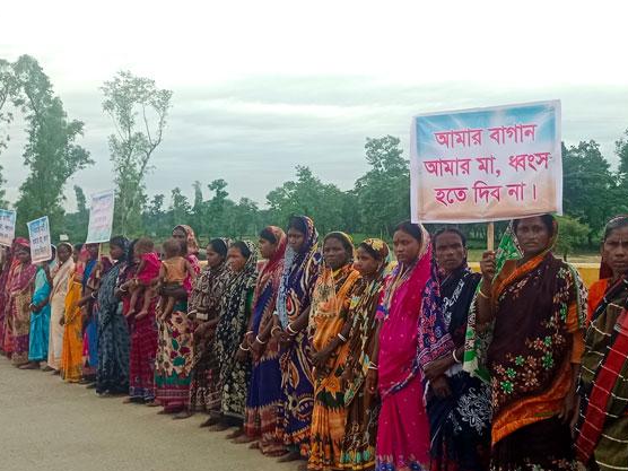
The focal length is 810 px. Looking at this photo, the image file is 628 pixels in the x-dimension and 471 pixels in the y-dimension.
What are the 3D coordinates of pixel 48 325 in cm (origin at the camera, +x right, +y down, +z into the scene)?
(-363, 124, 1139)

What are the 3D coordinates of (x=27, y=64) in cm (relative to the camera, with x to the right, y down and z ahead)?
(-1417, -848, 4136)

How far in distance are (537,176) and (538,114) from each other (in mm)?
347

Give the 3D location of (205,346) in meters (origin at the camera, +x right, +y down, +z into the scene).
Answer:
(-0.95, 0.98, 7.24)

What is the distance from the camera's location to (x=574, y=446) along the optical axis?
347 cm

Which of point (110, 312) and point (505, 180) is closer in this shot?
point (505, 180)

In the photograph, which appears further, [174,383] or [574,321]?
[174,383]

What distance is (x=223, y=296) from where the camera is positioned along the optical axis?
706cm

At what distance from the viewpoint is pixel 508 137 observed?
428 centimetres

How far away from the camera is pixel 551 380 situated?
3.62 meters

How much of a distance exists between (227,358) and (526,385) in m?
3.74

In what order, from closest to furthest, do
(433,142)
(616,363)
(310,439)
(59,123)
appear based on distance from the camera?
1. (616,363)
2. (433,142)
3. (310,439)
4. (59,123)

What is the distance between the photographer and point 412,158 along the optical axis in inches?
187

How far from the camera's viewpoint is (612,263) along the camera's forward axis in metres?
3.39

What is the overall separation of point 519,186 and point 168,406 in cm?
470

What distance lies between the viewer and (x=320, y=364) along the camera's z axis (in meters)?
5.37

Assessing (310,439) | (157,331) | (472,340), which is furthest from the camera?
(157,331)

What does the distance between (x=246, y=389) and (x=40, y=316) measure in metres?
5.61

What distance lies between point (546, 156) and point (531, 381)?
1.19m

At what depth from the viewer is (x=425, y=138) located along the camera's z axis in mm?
4732

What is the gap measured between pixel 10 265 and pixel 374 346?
9.95m

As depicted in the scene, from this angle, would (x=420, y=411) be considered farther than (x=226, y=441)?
No

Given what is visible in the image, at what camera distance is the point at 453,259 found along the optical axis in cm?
430
